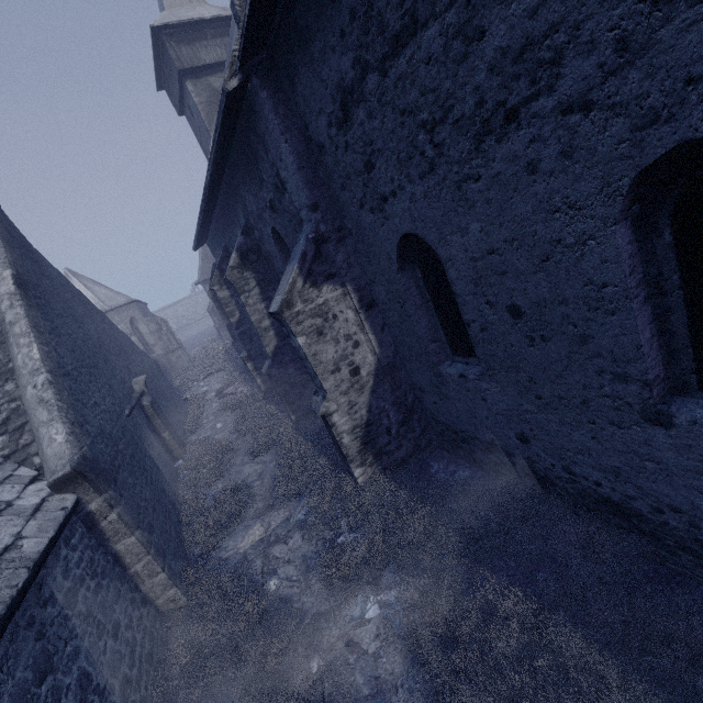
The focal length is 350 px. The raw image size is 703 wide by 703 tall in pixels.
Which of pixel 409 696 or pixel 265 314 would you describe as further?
pixel 265 314

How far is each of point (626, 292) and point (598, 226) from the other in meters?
0.56

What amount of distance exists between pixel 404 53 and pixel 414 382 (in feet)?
15.7

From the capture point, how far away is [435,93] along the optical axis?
3.20m

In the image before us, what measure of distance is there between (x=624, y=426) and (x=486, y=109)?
311cm

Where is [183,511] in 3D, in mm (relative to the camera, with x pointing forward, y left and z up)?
(8594, 4095, -3907)

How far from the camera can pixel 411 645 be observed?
13.6 feet

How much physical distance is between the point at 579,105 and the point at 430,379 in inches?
167

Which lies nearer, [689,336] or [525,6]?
[525,6]

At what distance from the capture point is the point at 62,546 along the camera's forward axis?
4.65 metres

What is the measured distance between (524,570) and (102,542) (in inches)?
241

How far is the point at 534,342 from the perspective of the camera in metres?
3.71

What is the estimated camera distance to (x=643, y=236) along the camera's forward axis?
2615 mm

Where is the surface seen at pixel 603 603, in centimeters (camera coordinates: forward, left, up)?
(346, -248, -248)

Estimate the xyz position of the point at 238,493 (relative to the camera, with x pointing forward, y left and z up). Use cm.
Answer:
(830, 266, -336)

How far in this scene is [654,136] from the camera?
6.99 feet

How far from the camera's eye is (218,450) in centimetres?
1144

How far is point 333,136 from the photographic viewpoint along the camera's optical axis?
4.81 meters

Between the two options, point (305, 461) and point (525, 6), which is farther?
point (305, 461)

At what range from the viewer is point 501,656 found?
134 inches

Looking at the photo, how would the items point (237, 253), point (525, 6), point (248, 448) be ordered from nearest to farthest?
point (525, 6)
point (237, 253)
point (248, 448)

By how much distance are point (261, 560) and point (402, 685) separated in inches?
131

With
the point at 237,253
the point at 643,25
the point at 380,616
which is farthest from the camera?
the point at 237,253
